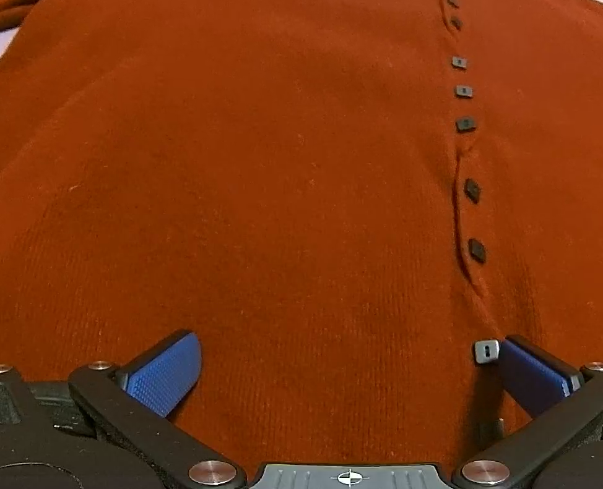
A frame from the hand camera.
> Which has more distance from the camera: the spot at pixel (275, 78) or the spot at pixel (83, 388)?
spot at pixel (275, 78)
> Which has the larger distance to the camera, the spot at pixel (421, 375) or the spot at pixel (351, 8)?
spot at pixel (351, 8)
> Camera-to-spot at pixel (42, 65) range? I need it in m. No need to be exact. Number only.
0.19
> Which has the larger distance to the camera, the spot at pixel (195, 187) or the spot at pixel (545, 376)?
spot at pixel (195, 187)
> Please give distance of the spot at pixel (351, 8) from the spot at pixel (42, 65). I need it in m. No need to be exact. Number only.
0.18
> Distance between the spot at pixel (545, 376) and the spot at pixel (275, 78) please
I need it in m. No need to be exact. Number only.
0.17
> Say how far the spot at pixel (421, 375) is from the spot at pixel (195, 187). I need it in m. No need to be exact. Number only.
0.10
